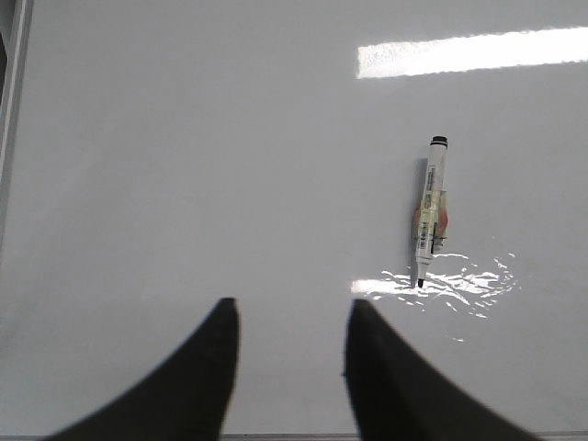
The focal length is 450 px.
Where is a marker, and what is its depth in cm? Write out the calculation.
Location: (429, 225)
Opposite edges: (427, 267), (440, 135)
Size in pixels = √((440 − 427)² + (267 − 135)²) = 133 px
True size ≈ 12.2 cm
Distance from the camera = focal length × true size ÷ size in pixels = 450 × 12.2 ÷ 133 = 41.3 cm
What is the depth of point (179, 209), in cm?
44.1
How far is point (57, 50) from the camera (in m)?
0.483
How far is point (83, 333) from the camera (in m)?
0.421
